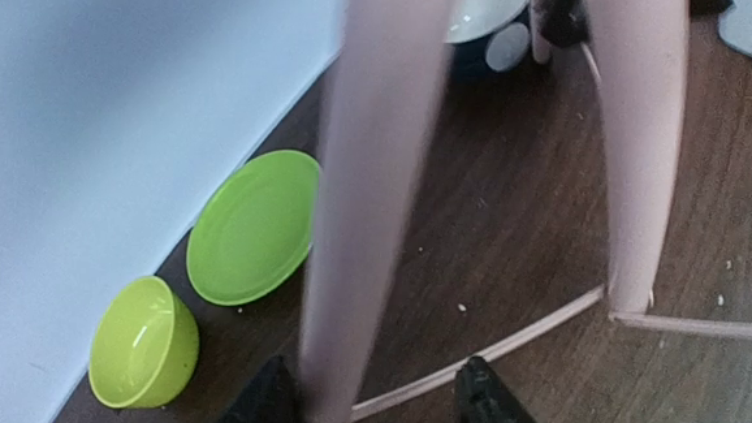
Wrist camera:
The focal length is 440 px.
Seen through the front of a slide of this image, which side holds the lime-green plate located at (249, 245), left or right? left
Which vertical edge of the picture, left or right, is furthest from the lime-green plate located at (249, 245)? right
